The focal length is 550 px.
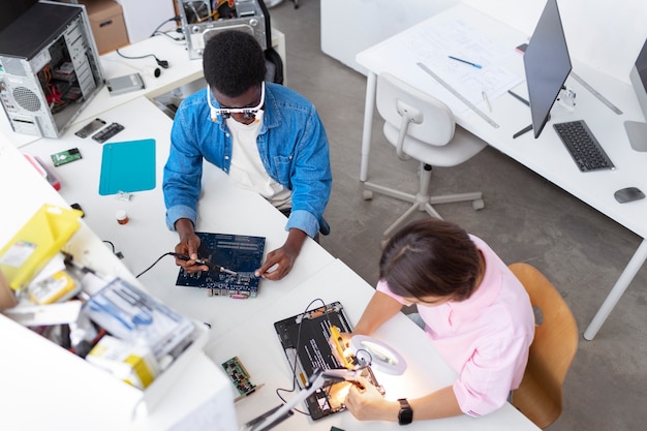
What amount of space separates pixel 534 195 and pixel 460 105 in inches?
37.7

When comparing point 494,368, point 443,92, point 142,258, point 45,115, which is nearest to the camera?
point 494,368

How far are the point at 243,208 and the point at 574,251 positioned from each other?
1.79 meters

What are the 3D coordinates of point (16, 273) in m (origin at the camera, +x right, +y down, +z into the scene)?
(-0.52, 0.10, 0.92)

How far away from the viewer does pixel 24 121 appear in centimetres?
207

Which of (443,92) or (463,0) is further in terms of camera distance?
(463,0)

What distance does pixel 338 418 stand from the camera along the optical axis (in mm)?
1366

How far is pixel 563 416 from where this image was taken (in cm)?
219

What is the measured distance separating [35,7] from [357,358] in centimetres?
186

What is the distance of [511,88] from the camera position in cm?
245

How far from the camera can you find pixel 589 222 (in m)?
2.90

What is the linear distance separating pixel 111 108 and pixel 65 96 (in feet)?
0.57

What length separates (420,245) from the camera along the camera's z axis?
1198 millimetres

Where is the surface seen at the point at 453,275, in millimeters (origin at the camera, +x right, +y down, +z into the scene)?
(281, 130, 1191)

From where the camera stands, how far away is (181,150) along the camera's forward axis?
1809 mm

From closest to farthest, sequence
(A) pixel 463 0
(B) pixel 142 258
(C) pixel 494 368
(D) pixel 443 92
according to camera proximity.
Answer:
(C) pixel 494 368, (B) pixel 142 258, (D) pixel 443 92, (A) pixel 463 0

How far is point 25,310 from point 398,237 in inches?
29.5

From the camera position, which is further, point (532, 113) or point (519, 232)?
point (519, 232)

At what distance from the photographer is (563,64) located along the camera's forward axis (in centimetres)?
194

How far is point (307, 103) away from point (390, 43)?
1.10 metres

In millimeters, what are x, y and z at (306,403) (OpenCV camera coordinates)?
(-43, 471, 1380)

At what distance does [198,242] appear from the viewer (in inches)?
66.6
